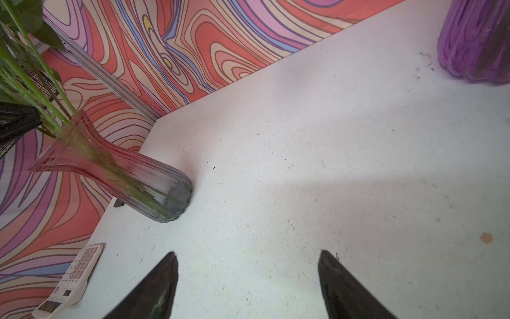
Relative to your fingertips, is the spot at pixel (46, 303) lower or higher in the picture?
Lower
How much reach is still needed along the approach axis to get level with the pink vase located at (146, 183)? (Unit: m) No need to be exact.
About 0.20 m
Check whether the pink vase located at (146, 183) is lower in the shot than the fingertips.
No
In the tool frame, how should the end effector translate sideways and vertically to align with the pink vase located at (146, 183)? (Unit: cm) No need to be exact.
Left 17 cm and down 8 cm
